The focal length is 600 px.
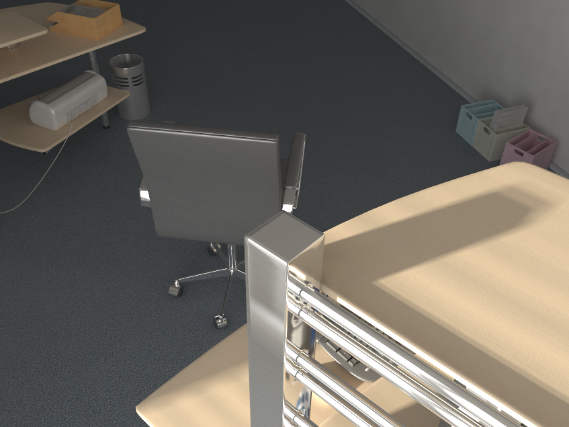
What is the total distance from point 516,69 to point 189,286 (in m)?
2.46

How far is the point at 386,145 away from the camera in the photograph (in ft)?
12.3

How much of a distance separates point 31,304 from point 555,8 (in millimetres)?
3144

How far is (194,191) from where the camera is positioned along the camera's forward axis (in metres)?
2.14

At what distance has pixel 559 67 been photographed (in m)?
3.38

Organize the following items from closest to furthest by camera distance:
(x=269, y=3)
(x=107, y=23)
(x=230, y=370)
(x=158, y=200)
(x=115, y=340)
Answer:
(x=230, y=370), (x=158, y=200), (x=115, y=340), (x=107, y=23), (x=269, y=3)

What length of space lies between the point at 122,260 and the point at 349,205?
1.23 m

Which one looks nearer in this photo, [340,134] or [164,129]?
[164,129]

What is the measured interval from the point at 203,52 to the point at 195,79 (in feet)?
1.53

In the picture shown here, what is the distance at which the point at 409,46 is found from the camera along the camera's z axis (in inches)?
190

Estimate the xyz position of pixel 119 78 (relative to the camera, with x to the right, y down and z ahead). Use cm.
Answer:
(-107, -88, 391)

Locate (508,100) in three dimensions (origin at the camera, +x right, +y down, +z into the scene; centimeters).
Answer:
(146, -73, 385)

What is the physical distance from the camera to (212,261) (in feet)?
9.60

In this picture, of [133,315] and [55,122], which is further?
[55,122]

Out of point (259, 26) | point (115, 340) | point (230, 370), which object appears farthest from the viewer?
point (259, 26)

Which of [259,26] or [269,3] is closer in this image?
[259,26]

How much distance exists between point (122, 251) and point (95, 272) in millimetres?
176

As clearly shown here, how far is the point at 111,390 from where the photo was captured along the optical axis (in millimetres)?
2364

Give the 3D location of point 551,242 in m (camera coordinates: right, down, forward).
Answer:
(0.40, 0.04, 0.88)

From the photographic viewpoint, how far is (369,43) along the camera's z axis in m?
4.92

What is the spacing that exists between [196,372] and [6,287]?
5.24 ft

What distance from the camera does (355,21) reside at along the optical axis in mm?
5273

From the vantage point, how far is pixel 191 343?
2542mm
